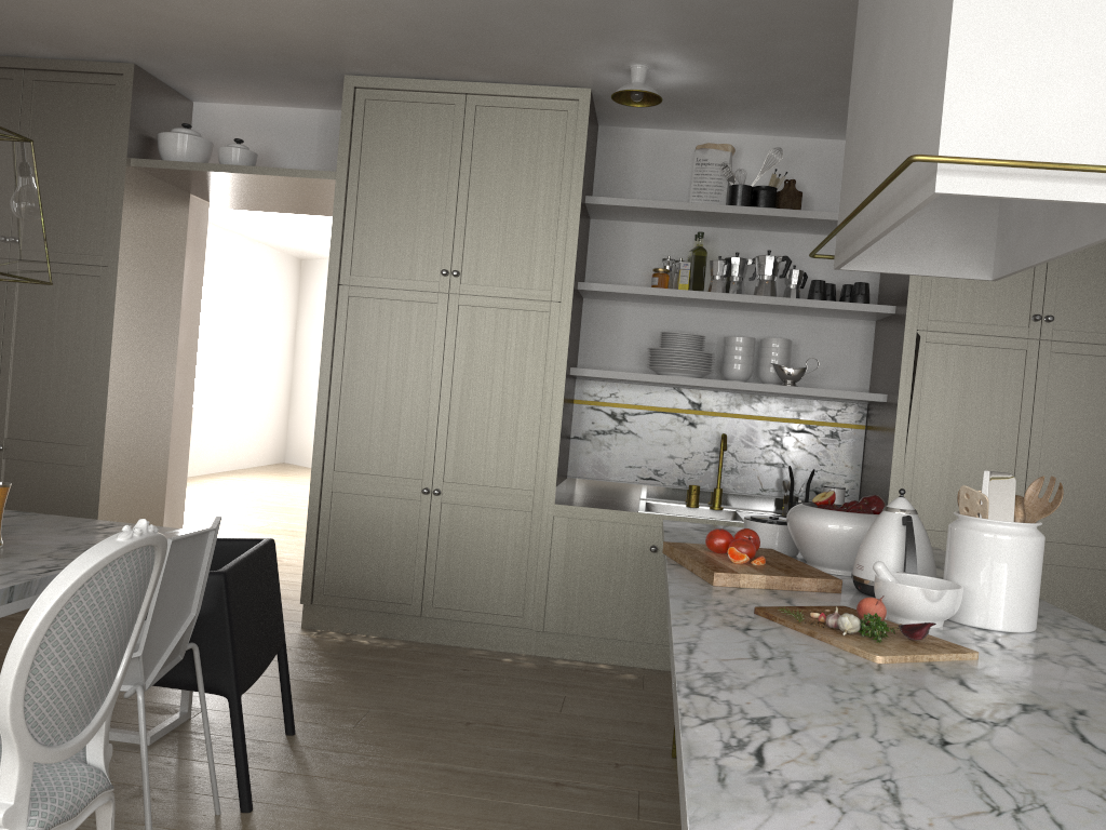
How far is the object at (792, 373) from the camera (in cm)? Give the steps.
Edges: (772, 368), (819, 363)
Real span ≈ 20.5 cm
Apparent span = √((819 − 772)² + (368 − 363)²) = 47 px
Focal length ≈ 960 px
Depth = focal length × real span / apparent span = 960 × 20.5 / 47 = 418.7 cm
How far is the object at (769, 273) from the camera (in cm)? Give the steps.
Edges: (771, 250), (771, 296)
Real span ≈ 19.8 cm
Apparent span = 296 − 250 = 46 px
Depth = focal length × real span / apparent span = 960 × 19.8 / 46 = 413.2 cm
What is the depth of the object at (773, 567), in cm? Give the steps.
Edges: (663, 546), (841, 589)
Real span ≈ 42.9 cm
Apparent span = √((841 − 663)² + (589 − 546)²) = 183 px
Depth = focal length × real span / apparent span = 960 × 42.9 / 183 = 225.0 cm
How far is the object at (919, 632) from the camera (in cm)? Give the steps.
Edges: (899, 627), (935, 624)
Real span ≈ 6.2 cm
Apparent span = √((935 − 899)² + (627 − 624)²) = 36 px
Depth = focal length × real span / apparent span = 960 × 6.2 / 36 = 165.3 cm
